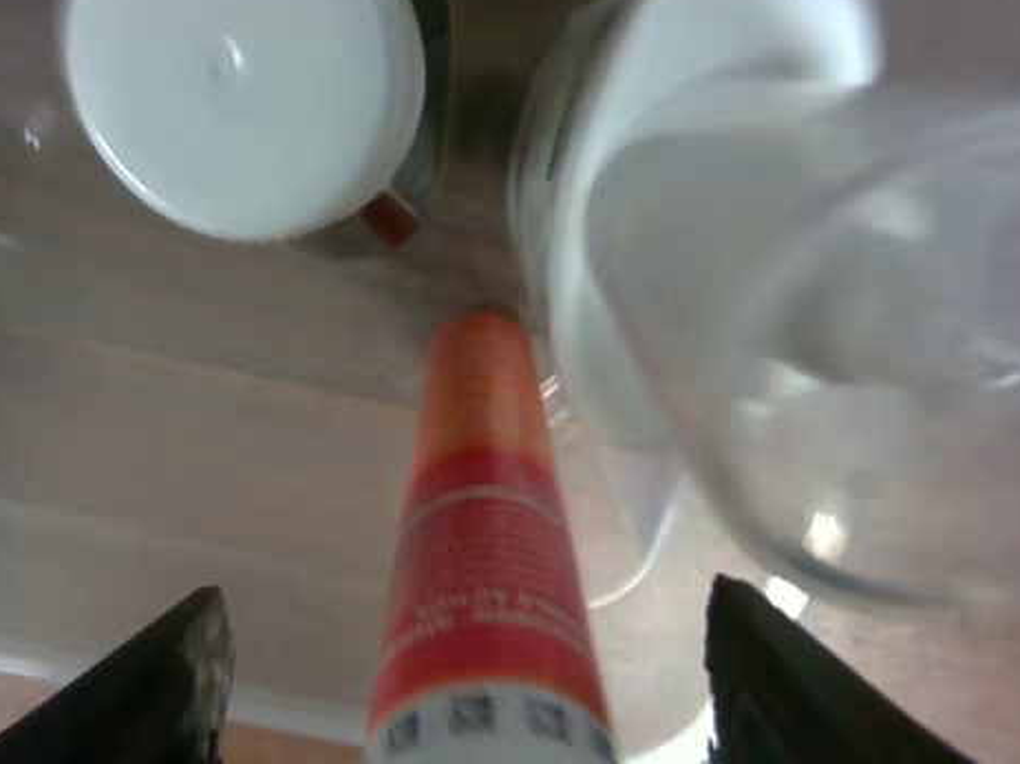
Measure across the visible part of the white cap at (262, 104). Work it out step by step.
Physical size ≈ 3.0 cm
Edge pixels: (76, 104), (420, 104)
Size in pixels = 420 - 76 = 344 px
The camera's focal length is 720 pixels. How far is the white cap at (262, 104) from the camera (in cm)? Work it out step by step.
Distance = focal length * physical size / size in pixels = 720 * 3.0 / 344 = 6.3 cm
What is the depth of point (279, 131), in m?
0.06
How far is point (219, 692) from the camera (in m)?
0.09
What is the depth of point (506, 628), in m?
0.08
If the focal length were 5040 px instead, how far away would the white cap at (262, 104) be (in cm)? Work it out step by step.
Distance = focal length * physical size / size in pixels = 5040 * 3.0 / 344 = 44.0 cm
